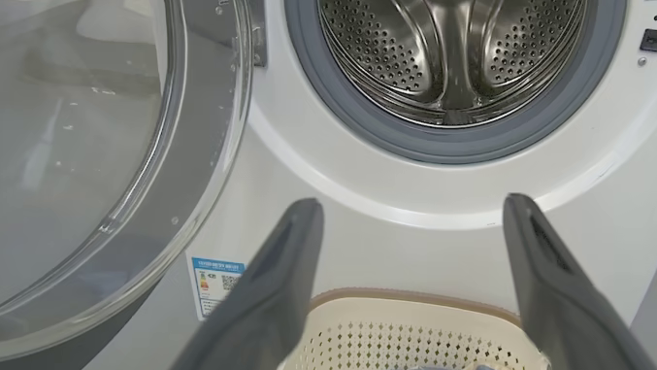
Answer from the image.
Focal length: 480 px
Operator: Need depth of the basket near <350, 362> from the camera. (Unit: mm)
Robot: 614 mm.
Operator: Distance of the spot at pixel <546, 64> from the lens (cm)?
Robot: About 44.6 cm from the camera.
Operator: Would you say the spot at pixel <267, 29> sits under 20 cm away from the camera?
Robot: No
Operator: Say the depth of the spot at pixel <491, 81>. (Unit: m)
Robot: Close to 0.477 m.
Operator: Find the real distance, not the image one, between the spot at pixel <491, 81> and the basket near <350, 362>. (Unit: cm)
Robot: They're about 37.8 cm apart.
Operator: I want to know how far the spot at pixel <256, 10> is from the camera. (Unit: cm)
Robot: Around 44.7 cm.
